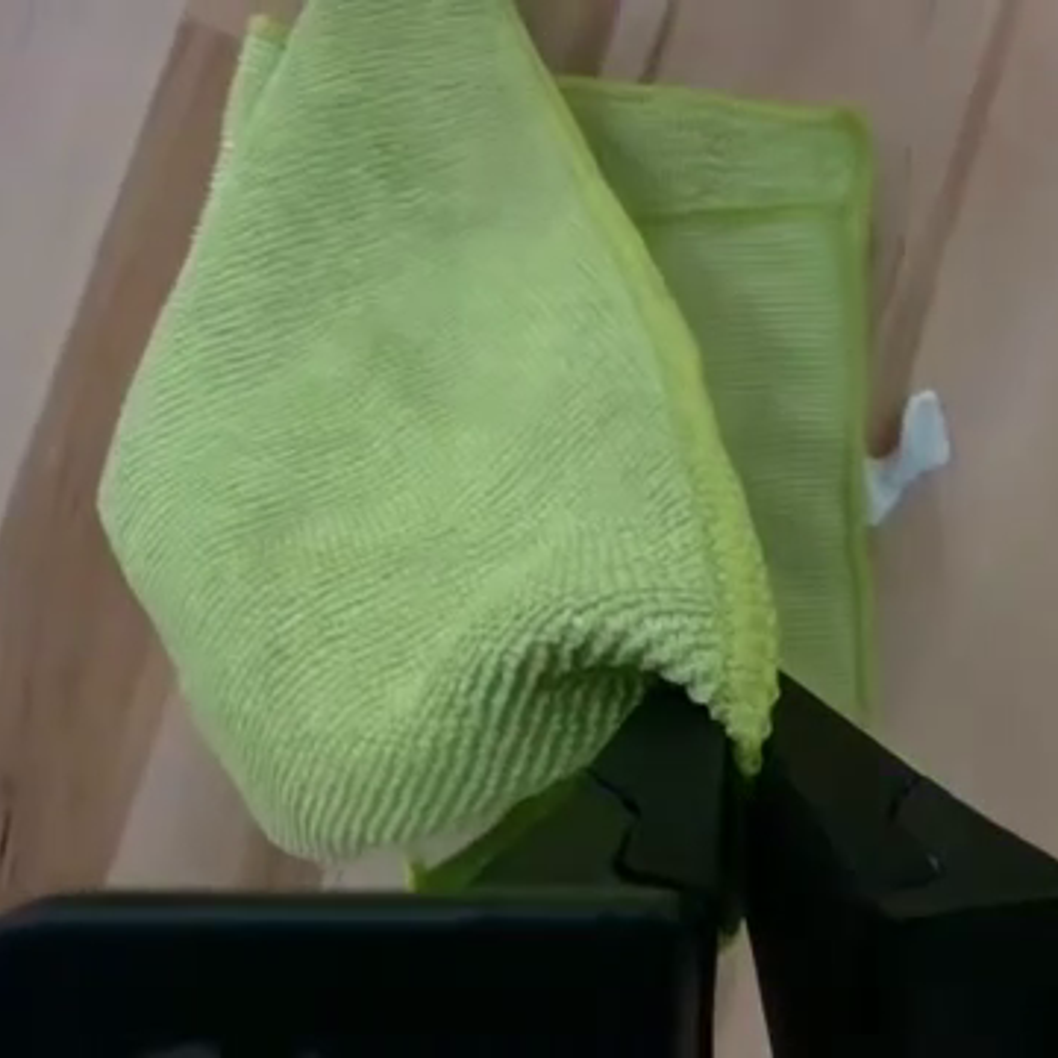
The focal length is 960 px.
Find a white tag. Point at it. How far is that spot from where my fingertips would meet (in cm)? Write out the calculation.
Where the fingertips would meet: pixel (738, 704), depth: about 11.0 cm
White tag: pixel (915, 454), depth: about 23.8 cm
Forward = object depth - fingertip depth = 23.8 - 11.0 = 12.8 cm
Right of the fingertips: about 5.6 cm
Down from the fingertips: about -4.0 cm
Total distance = sqrt(forward^2 + right^2 + down^2) = sqrt(12.8^2 + 5.6^2 + (-4.0)^2) = 14.5 cm
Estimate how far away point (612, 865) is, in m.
0.06
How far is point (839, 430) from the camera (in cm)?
22.7
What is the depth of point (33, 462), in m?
0.20
